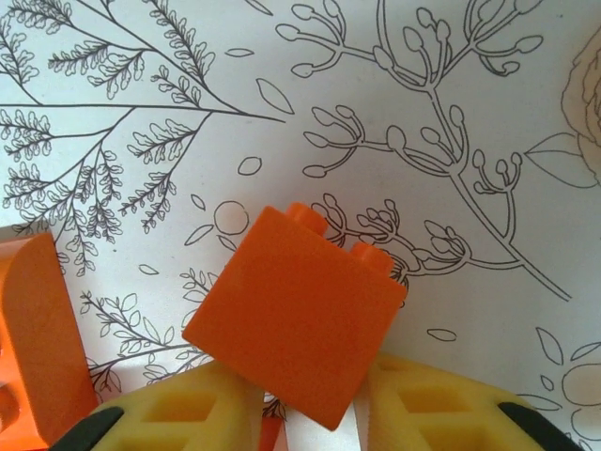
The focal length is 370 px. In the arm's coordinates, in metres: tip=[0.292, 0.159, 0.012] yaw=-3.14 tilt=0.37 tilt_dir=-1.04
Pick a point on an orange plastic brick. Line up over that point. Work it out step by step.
Orange plastic brick: pixel (297, 314)
Spot straight below the gripper: (307, 364)
Gap right in the picture ~ 0.002 m
Gap up in the picture ~ 0.021 m
Picture right, in the arm's axes = (cos(yaw), sin(yaw)) = (cos(-3.14), sin(-3.14)) = (-1.000, -0.002)
Picture up, in the arm's axes = (-sin(yaw), cos(yaw)) = (0.002, -1.000)
Move = gap right * picture right + gap up * picture up = 0.002 * (-1.000, -0.002) + 0.021 * (0.002, -1.000) = (-0.002, -0.021) m
Goal = tip + move = (0.292, 0.159) + (-0.002, -0.021) = (0.290, 0.138) m
Length of the move = sqrt((-0.002)**2 + (-0.021)**2) = 0.021 m
Lined up before moving (within 0.02 m)? 0.021 >= 0.02, so no
